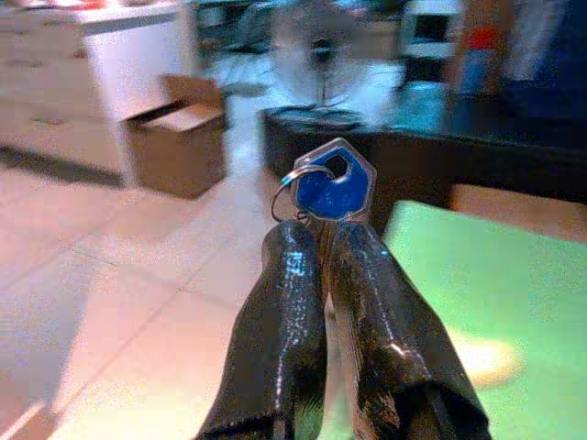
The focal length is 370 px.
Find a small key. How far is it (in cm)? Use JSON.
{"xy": [339, 199], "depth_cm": 10.4}
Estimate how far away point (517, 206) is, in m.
0.784
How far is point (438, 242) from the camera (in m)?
0.488
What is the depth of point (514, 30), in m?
0.938
